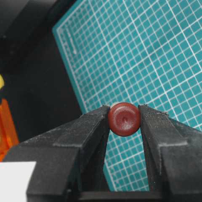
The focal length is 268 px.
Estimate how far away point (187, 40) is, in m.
0.296
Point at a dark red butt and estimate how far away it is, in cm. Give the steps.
Pixel: (124, 119)
Endpoints: (124, 102), (124, 136)
Span in the image = 136 - 102 = 34 px
Real span: about 1.9 cm
Distance = focal length * real span / span in the image = 268 * 1.9 / 34 = 15.0 cm
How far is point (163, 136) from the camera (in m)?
0.088
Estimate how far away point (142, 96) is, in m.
0.335
